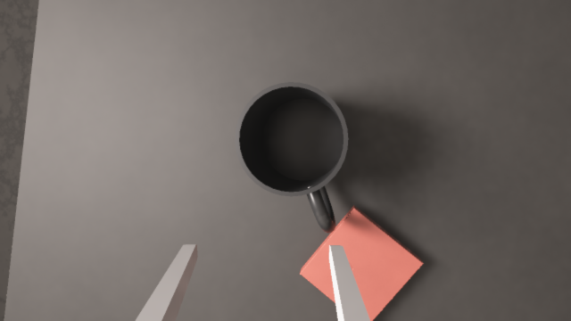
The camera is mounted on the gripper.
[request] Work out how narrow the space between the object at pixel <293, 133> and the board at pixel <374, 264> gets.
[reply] 1.5 centimetres.
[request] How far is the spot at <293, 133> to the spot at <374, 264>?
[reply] 13.1 centimetres.
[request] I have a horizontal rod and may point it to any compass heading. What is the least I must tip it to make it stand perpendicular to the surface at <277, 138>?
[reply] 90 degrees.
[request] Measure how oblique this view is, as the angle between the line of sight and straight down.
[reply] 9 degrees.
